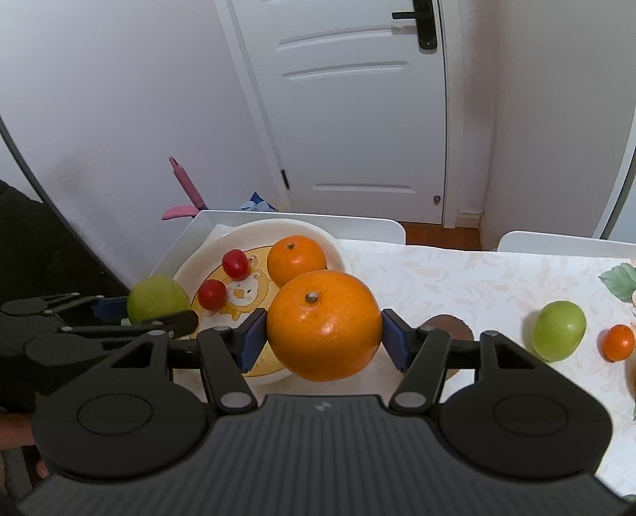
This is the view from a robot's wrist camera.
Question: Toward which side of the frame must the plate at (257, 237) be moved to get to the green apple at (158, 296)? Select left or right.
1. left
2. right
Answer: 1.

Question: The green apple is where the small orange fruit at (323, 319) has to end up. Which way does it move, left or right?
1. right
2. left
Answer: 2.

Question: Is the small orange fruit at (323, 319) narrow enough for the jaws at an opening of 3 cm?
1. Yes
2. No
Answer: 2.

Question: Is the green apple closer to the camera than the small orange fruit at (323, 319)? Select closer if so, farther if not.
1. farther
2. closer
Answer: 1.

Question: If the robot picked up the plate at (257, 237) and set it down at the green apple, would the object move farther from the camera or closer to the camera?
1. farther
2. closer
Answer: 2.

